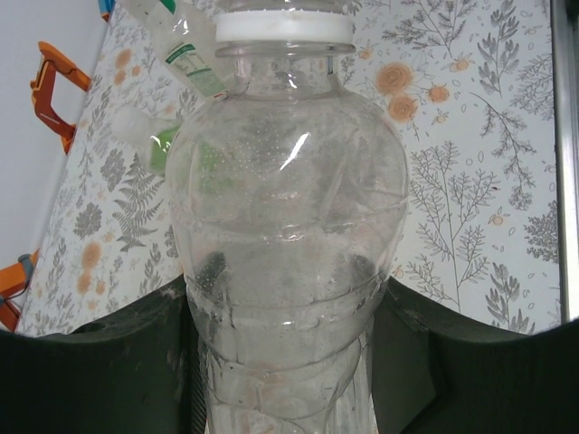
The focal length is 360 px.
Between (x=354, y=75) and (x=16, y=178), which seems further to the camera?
(x=16, y=178)

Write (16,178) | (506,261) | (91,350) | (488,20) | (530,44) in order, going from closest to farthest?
(91,350), (506,261), (530,44), (488,20), (16,178)

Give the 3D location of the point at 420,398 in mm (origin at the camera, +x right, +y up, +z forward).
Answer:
(27, -36, 70)

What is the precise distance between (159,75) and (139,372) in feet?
1.976

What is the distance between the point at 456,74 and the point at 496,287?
22.0cm

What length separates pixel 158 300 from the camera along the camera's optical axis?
9.5 cm

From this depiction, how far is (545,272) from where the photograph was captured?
292 millimetres

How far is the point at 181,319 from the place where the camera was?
93 millimetres

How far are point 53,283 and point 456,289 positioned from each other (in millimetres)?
569

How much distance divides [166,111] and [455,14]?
1.346 feet

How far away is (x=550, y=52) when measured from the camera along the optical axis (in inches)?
13.22

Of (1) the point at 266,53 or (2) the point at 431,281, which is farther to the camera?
(2) the point at 431,281

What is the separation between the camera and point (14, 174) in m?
0.588

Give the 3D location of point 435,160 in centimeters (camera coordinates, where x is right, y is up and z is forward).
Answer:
(15.0, 5.8, 35.4)

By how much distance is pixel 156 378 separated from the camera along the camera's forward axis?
0.074 m

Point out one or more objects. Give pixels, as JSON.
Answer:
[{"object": "labelled clear bottle", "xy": [176, 46]}]

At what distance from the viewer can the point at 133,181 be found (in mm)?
535

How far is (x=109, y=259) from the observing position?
51.3 centimetres
